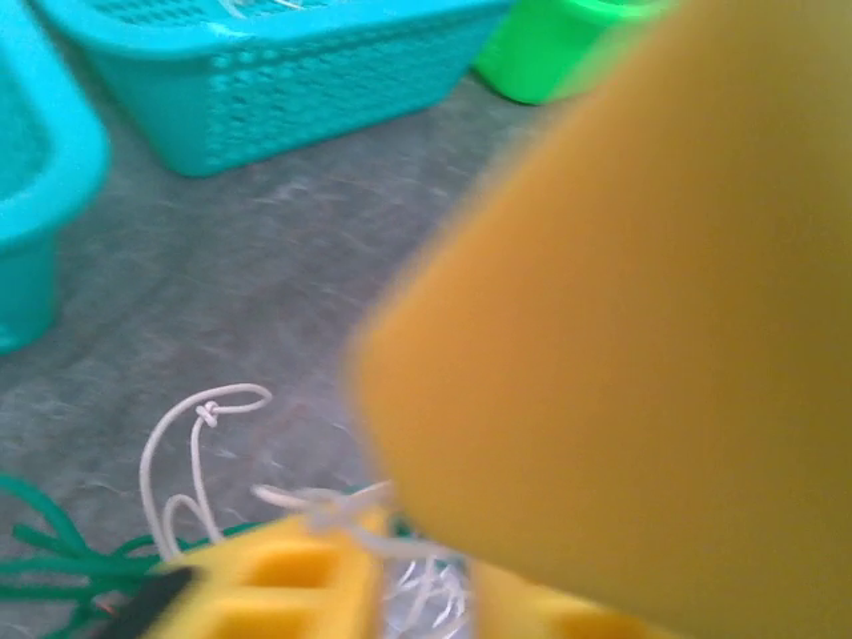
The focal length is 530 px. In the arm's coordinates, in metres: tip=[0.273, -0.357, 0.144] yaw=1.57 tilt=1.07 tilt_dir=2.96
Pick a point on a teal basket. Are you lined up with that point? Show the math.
Teal basket: at (222, 89)
Spot straight below the gripper: (326, 597)
Offset right in the picture: about -0.072 m
Offset up in the picture: about 0.181 m
Picture right, in the arm's axes = (cos(yaw), sin(yaw)) = (cos(1.57), sin(1.57)) = (0.001, 1.000)
Picture up, in the arm's axes = (-sin(yaw), cos(yaw)) = (-1.000, 0.001)
Move = offset right * picture right + offset up * picture up = -0.072 * (0.001, 1.000) + 0.181 * (-1.000, 0.001) = (-0.181, -0.072) m
Goal = tip + move = (0.273, -0.357) + (-0.181, -0.072) = (0.092, -0.429) m
Length of the move = sqrt((-0.181)^2 + (-0.072)^2) = 0.195 m
Lined up (within 0.02 m)? 0.195 >= 0.02, so no
